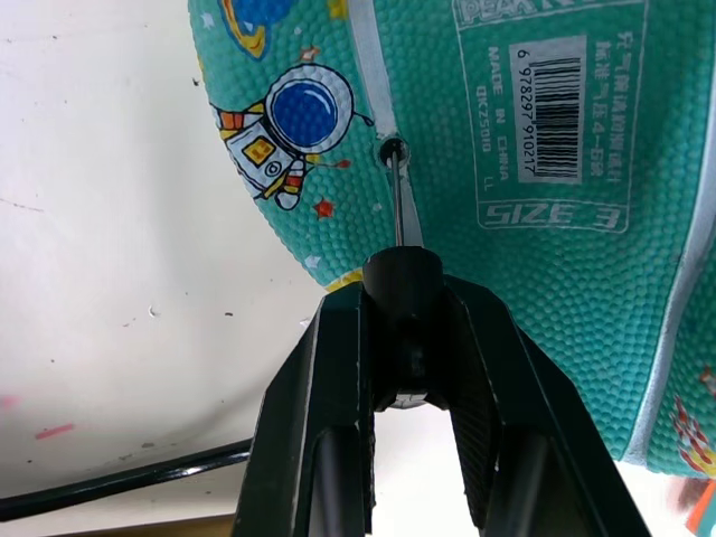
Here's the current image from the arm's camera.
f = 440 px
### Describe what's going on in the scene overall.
A black two-jaw gripper holds a dark piece with a thin metal needle pointing into a small hole on a teal, bumpy-textured ball. The ball has grey seams and colourful space-themed cartoons, and it rests on a white surface with scattered specks and a few pink marks. A black cable or tube runs in from the lower left.

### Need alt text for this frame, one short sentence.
A black gripper holds a dark piece with a thin metal needle at the hole in a green ball with cartoon designs.

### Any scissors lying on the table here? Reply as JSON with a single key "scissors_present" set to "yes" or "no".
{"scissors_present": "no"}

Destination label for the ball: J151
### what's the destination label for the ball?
J151

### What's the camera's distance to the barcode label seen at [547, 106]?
93mm.

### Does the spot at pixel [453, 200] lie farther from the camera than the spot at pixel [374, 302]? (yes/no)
Yes.

